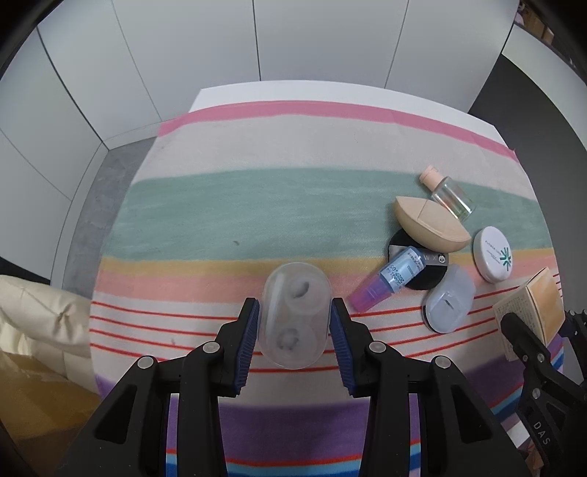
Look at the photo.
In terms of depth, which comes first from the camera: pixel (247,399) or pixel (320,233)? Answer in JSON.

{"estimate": "pixel (247,399)"}

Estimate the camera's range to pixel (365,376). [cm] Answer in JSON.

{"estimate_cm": 6.6}

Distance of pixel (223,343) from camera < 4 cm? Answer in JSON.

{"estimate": false}

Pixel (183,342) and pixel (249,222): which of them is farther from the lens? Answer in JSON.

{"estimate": "pixel (249,222)"}

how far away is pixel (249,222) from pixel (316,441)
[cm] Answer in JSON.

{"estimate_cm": 17.7}

